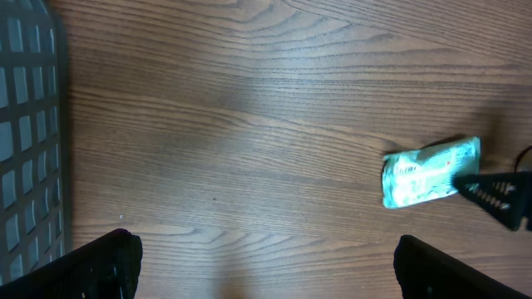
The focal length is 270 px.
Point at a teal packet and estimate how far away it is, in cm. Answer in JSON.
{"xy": [420, 171], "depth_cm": 34.7}
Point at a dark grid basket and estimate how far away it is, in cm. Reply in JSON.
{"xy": [36, 239], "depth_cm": 23.6}
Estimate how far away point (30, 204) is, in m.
0.220
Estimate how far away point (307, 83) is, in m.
0.319
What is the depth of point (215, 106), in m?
0.314
